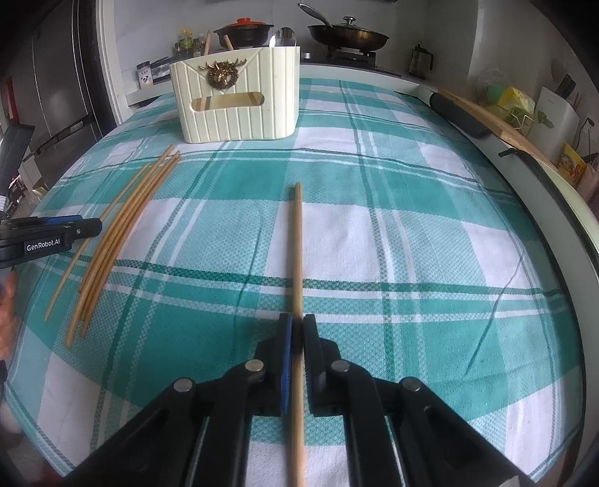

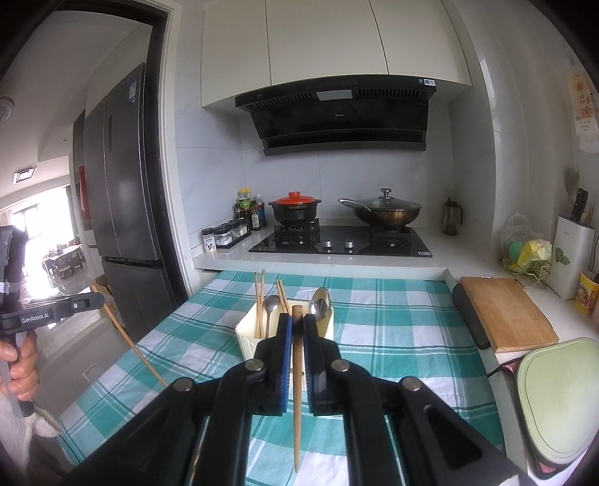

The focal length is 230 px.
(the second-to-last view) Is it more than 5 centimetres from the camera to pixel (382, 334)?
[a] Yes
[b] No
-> a
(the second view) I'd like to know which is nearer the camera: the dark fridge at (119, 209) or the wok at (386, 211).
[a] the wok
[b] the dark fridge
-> a
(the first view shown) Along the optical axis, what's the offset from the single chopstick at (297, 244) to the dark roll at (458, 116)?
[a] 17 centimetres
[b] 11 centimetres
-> a
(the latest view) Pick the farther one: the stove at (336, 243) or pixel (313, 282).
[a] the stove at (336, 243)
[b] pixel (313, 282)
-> a
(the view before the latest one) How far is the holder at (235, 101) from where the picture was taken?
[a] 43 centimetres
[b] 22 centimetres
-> b
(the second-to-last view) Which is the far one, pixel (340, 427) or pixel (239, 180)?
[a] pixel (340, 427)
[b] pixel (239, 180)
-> b
